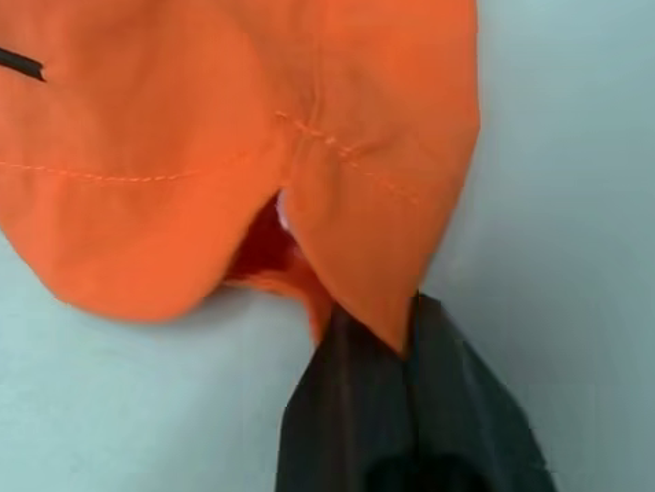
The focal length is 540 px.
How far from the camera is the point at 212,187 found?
0.094 metres

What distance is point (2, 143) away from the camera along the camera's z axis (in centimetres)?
10.2

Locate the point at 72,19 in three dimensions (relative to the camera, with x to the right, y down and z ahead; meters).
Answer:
(-0.046, -0.041, 0.098)

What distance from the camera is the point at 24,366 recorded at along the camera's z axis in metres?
0.102

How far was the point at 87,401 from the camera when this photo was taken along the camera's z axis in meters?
0.096

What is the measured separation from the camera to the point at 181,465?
3.49 inches

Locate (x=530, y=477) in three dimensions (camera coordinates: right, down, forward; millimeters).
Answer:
(24, 27, 61)

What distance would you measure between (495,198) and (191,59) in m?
0.062

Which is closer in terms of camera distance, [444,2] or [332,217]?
[332,217]

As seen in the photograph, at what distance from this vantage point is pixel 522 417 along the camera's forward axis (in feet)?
0.222

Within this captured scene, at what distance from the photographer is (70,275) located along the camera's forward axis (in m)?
0.096

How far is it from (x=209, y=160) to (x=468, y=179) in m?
0.049

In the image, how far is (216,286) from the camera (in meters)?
0.087

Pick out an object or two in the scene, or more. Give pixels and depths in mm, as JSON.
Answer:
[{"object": "shorts", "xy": [209, 125], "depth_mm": 97}]

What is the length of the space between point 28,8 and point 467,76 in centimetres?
8.2

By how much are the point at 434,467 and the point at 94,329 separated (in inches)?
2.76
